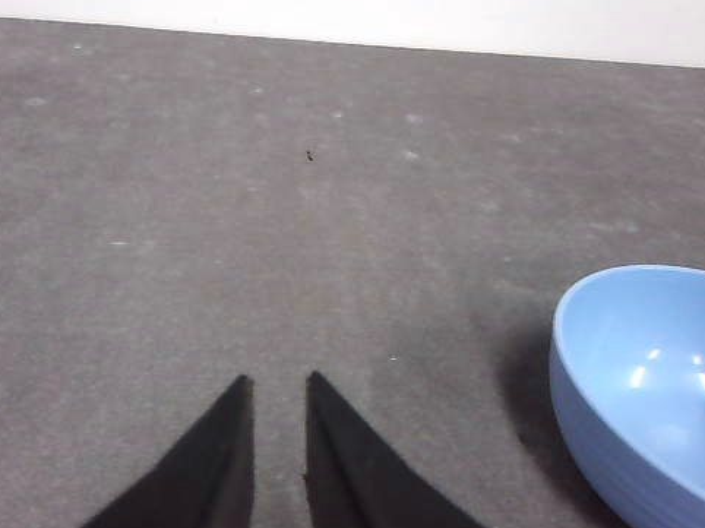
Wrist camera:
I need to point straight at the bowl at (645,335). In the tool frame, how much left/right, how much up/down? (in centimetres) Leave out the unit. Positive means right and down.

[+15.6, +7.1]

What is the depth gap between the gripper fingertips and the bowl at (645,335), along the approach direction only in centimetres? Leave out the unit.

15.1

